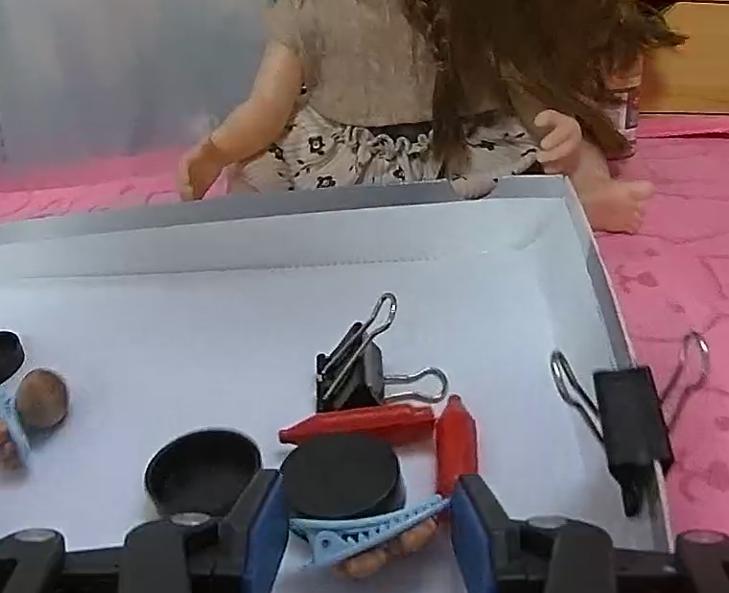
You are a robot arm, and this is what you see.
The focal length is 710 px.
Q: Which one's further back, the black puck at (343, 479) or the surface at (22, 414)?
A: The surface at (22, 414)
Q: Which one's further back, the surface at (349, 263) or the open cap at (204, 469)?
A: The surface at (349, 263)
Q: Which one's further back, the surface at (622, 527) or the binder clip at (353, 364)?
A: The binder clip at (353, 364)
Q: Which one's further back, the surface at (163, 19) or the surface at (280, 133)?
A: The surface at (163, 19)
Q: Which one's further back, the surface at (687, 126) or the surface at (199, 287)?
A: The surface at (687, 126)
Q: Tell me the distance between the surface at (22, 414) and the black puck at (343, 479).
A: Approx. 133 millimetres
